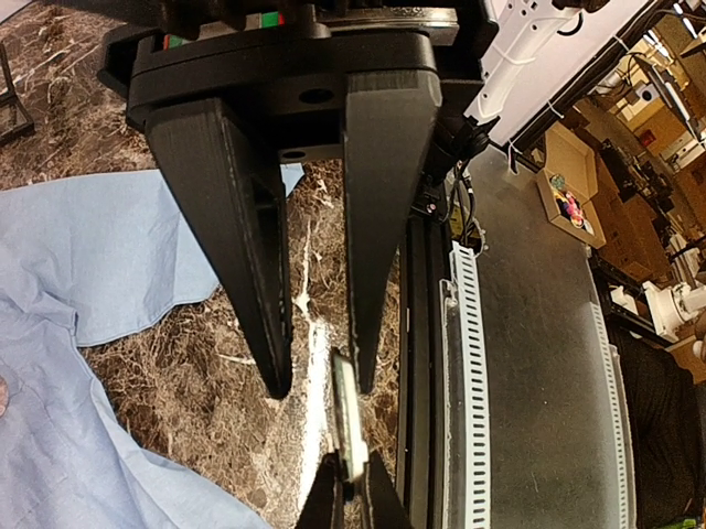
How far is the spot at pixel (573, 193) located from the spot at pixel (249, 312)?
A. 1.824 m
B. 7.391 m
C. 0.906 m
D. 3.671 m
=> C.
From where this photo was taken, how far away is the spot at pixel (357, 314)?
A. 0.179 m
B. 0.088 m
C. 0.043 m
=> B.
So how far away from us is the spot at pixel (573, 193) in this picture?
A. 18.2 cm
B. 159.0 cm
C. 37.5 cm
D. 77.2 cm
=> D.
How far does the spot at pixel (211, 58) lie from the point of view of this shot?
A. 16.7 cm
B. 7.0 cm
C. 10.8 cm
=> B.
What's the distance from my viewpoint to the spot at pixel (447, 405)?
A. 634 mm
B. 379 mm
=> B.
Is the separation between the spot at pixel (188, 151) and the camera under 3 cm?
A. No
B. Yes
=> A.
